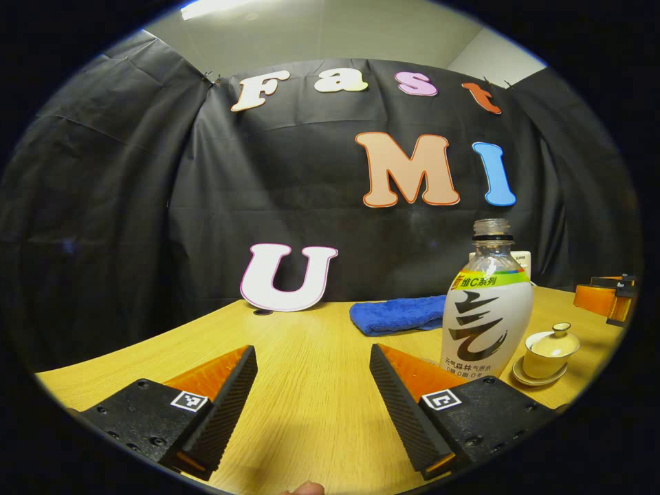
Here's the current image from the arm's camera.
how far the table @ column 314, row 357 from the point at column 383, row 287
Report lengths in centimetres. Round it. Roughly 45 centimetres.
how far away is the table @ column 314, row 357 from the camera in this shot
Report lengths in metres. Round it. The depth is 0.32 metres.
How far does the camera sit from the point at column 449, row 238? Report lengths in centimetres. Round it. I'd estimate 66 centimetres.
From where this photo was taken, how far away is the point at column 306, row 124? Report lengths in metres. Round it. It's roughly 0.75 metres from the lens.
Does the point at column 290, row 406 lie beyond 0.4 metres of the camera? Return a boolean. false
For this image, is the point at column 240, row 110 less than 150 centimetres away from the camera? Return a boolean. true
